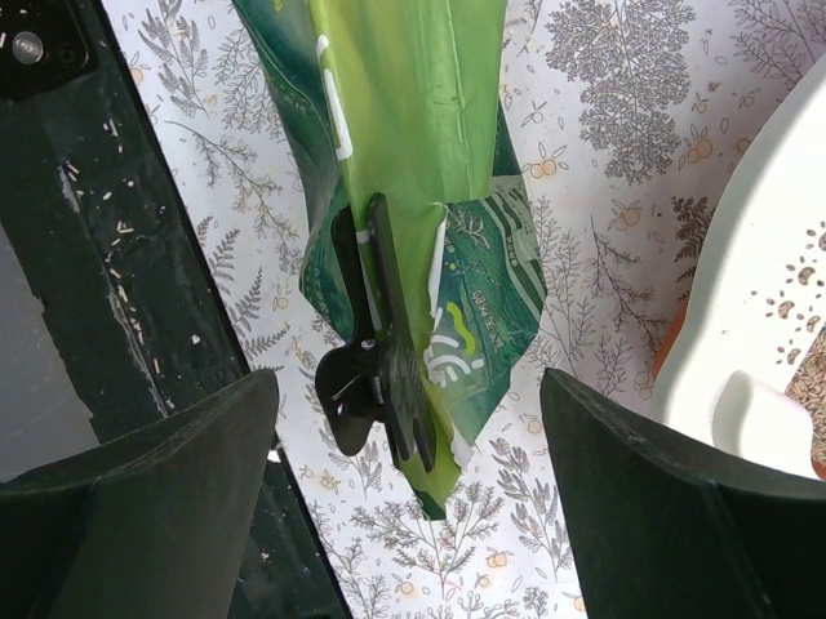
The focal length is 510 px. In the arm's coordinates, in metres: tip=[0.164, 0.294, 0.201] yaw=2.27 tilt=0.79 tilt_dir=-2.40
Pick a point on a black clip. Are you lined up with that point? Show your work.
Black clip: pixel (368, 379)
Spot straight below the gripper: (409, 377)
Offset right in the picture ≈ -0.011 m
Offset up in the picture ≈ 0.000 m
Picture right, in the arm's axes = (cos(yaw), sin(yaw)) = (cos(2.27), sin(2.27)) = (-0.644, 0.765)
Picture up, in the arm's axes = (-sin(yaw), cos(yaw)) = (-0.765, -0.644)
Move = offset right × picture right + offset up × picture up = -0.011 × (-0.644, 0.765) + 0.000 × (-0.765, -0.644) = (0.007, -0.008) m
Goal = tip + move = (0.164, 0.294) + (0.007, -0.008) = (0.171, 0.286) m
Distance to move = √(0.007² + (-0.008)²) = 0.011 m
Lined up (within 0.02 m)? 0.011 < 0.02, so yes
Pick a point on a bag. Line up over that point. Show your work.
Bag: pixel (385, 87)
Spot straight below the gripper: (409, 377)
Offset right in the picture ≈ -0.007 m
Offset up in the picture ≈ 0.086 m
Picture right, in the arm's axes = (cos(yaw), sin(yaw)) = (cos(2.27), sin(2.27)) = (-0.644, 0.765)
Picture up, in the arm's axes = (-sin(yaw), cos(yaw)) = (-0.765, -0.644)
Move = offset right × picture right + offset up × picture up = -0.007 × (-0.644, 0.765) + 0.086 × (-0.765, -0.644) = (-0.061, -0.061) m
Goal = tip + move = (0.164, 0.294) + (-0.061, -0.061) = (0.103, 0.233) m
Distance to move = √((-0.061)² + (-0.061)²) = 0.086 m
Already lined up (within 0.02 m)? 0.086 ≥ 0.02, so no
